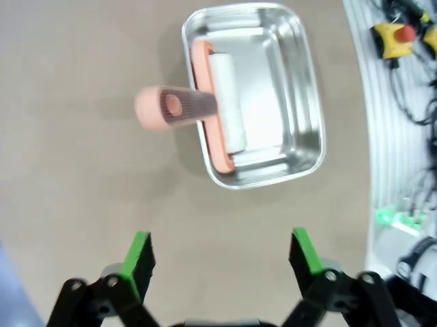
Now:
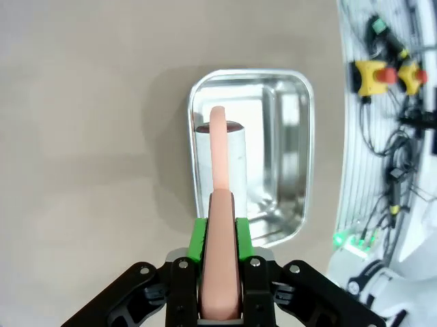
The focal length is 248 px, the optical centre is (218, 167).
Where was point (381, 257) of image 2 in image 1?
[432, 235]
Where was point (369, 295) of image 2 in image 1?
[420, 274]
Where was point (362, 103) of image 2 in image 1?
[391, 69]
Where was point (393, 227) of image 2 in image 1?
out of view
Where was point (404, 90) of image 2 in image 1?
[434, 57]
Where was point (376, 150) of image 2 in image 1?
[415, 119]
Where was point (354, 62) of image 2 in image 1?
[373, 26]
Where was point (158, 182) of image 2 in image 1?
hidden
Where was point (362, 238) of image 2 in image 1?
[410, 215]
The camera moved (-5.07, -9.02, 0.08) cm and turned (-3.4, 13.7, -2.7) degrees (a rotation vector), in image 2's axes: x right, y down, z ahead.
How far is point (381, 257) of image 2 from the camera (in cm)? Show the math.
Same point in image 1: (432, 235)
Lens distortion: too large to triangulate
Depth ≈ 56.1 cm
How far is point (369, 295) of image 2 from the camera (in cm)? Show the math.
Same point in image 1: (420, 274)
Lens distortion: too large to triangulate
Depth ≈ 47.9 cm
